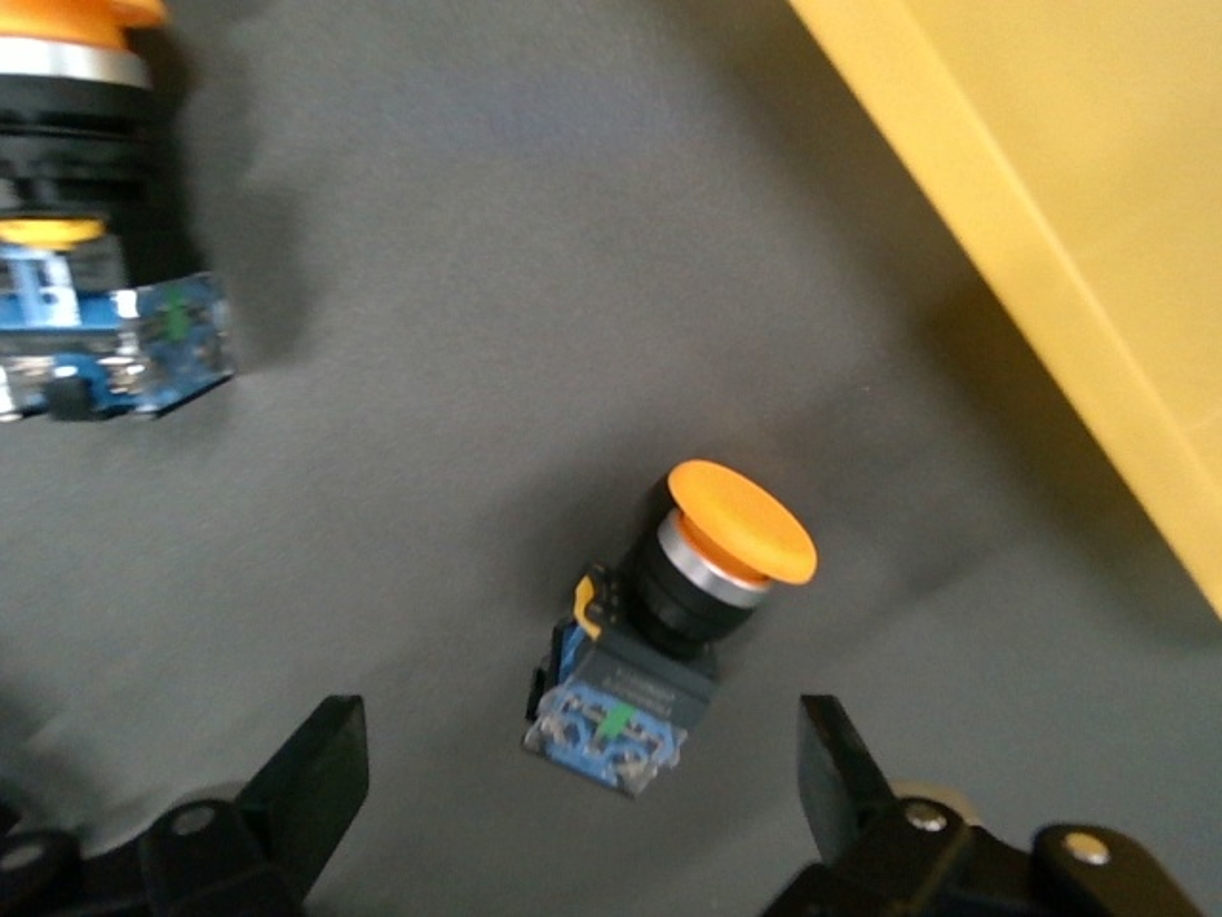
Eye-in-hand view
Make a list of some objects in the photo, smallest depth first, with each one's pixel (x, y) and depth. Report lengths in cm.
yellow plastic bin: [1074, 151], 16.1 cm
orange push button switch: [726, 516], 16.4 cm

